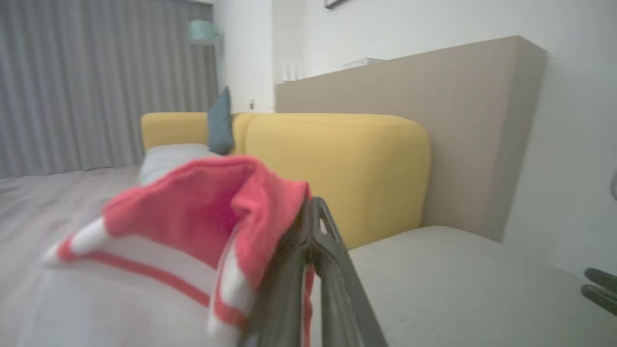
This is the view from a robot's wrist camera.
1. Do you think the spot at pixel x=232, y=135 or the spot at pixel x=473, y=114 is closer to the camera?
The spot at pixel x=473, y=114.
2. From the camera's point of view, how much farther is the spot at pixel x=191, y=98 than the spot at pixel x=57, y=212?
1.68 m.
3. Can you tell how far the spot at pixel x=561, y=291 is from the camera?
0.41 m.
